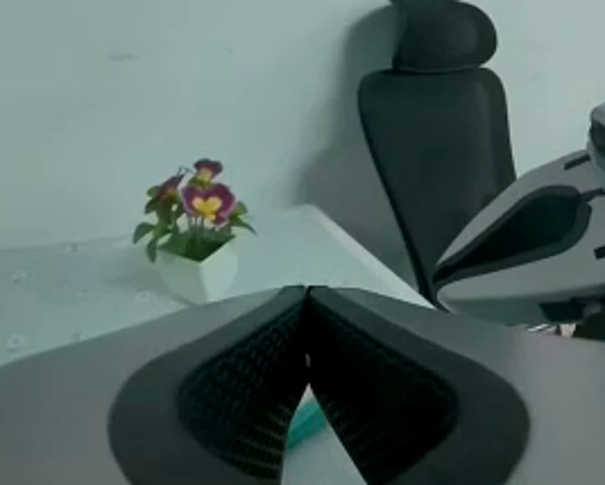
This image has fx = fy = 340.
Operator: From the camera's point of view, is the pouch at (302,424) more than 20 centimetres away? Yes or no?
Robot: yes
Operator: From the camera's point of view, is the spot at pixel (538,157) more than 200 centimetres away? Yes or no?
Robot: no
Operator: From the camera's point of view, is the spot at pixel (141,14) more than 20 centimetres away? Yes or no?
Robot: yes
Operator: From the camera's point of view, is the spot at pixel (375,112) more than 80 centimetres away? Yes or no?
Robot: no
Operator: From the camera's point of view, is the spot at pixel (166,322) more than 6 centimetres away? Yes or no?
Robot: yes
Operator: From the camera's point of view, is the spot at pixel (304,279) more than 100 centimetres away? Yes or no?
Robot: no
